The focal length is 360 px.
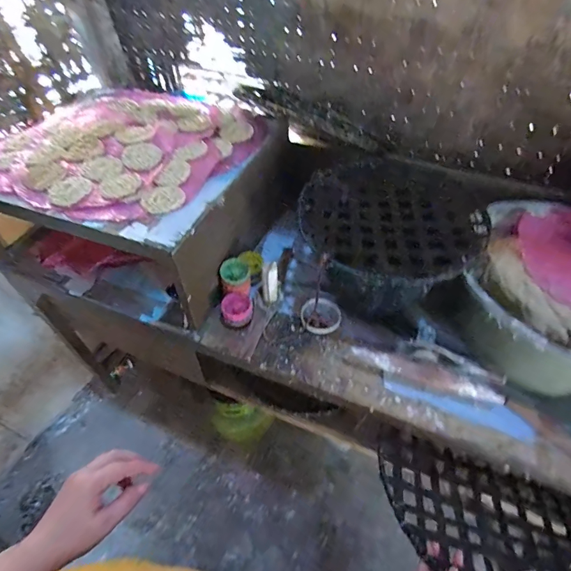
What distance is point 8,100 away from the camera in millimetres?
1064

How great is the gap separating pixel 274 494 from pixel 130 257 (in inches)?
35.68

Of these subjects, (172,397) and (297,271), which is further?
(172,397)

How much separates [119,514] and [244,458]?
1.03m

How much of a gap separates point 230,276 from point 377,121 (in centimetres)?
61.5

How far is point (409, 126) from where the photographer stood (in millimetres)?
988

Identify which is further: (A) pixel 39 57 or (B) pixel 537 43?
(A) pixel 39 57

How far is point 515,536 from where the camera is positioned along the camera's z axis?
2.056 feet

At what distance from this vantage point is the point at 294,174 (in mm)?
974

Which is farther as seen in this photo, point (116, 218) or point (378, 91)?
point (378, 91)

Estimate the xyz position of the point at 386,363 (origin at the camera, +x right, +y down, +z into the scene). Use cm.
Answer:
(18.6, 14.4, 67.2)

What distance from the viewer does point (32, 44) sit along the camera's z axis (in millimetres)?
1066

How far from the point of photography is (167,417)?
4.739 feet

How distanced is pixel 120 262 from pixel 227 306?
1.127 ft

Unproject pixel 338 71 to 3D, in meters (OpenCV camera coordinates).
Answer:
(0.140, -0.570, 0.972)

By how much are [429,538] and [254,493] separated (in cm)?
79.8

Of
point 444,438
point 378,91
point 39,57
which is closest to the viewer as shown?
point 444,438

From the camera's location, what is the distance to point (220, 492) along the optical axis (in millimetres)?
1258

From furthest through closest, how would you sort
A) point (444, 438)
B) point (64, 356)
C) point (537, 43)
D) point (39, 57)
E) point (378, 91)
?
point (64, 356) → point (39, 57) → point (378, 91) → point (537, 43) → point (444, 438)

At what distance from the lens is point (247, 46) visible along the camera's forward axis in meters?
1.05

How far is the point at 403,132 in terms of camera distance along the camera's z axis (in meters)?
1.01

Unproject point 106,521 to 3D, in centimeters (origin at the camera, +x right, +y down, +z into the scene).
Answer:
(-17.8, 23.5, 36.3)

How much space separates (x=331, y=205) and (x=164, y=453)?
45.28 inches
